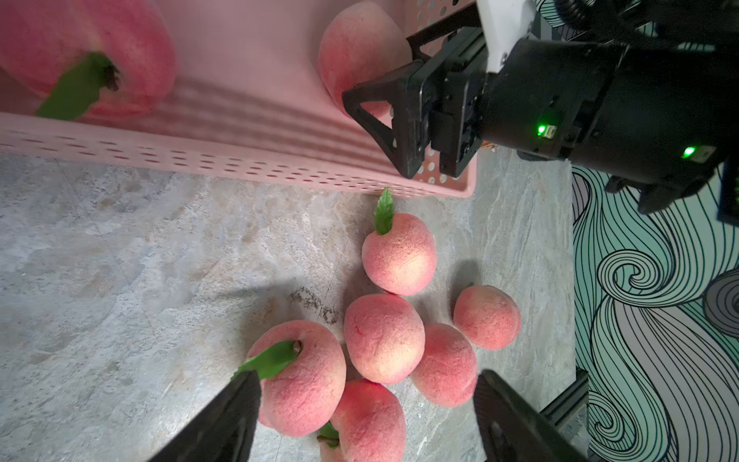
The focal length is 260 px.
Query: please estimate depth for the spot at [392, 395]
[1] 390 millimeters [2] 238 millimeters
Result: 2
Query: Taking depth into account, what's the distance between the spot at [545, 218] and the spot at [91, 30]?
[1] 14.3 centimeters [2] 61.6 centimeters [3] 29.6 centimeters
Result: 2
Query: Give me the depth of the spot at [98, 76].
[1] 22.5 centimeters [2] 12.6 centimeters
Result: 2
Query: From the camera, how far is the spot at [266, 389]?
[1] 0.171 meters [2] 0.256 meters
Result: 1
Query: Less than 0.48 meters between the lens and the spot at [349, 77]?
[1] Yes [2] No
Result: 1
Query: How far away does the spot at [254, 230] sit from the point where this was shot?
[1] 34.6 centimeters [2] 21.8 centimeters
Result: 2
